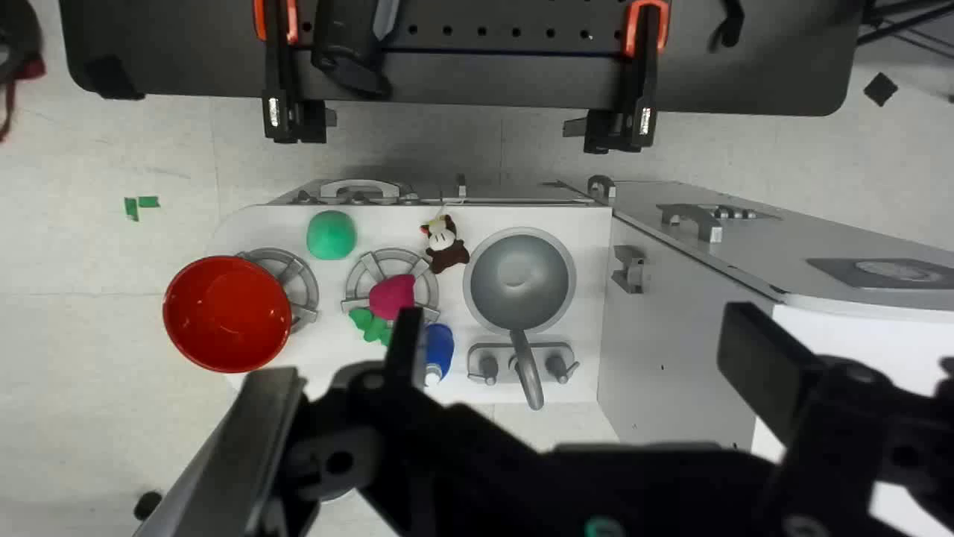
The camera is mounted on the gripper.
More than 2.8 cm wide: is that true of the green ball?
yes
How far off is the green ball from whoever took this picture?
It's roughly 70 cm from the lens.
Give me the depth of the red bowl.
75 cm, roughly.
